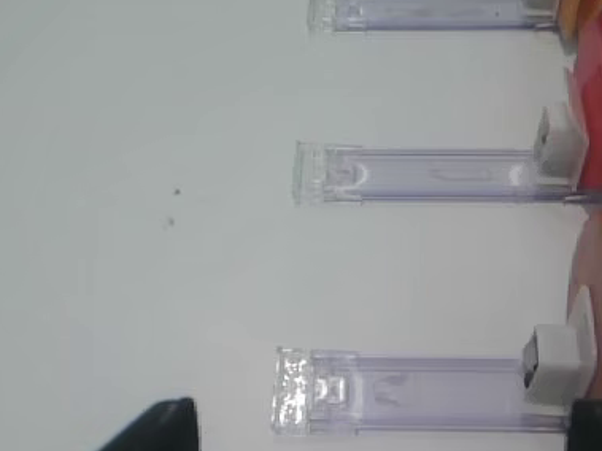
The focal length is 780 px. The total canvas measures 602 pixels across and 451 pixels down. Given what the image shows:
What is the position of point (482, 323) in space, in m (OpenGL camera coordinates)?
(0.077, -0.042, -0.324)

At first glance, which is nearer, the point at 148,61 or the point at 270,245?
the point at 270,245

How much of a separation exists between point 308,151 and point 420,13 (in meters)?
0.124

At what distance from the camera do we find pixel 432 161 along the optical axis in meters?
0.386

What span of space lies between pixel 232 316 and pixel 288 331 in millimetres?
27

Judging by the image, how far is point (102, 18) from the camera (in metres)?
0.491

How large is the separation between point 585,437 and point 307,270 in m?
0.255

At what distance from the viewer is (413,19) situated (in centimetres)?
45.7

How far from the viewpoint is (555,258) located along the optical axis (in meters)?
0.338

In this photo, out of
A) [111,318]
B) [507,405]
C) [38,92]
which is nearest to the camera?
[507,405]

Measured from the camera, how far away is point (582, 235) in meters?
0.287

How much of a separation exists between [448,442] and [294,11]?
28.4cm

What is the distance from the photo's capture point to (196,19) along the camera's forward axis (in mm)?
479

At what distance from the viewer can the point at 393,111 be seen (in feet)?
1.354

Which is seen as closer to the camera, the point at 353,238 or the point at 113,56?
the point at 353,238

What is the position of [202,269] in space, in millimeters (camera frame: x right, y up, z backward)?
(-45, -20, -366)

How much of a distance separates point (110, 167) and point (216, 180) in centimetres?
5.8

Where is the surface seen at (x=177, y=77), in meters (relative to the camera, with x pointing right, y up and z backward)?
(-0.069, 0.083, -0.450)

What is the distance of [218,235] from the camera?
14.79 inches

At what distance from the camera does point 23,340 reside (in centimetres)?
35.7

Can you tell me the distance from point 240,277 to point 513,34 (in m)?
0.215

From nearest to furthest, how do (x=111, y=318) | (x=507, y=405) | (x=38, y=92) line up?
1. (x=507, y=405)
2. (x=111, y=318)
3. (x=38, y=92)

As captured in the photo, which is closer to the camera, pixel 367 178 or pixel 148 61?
pixel 367 178
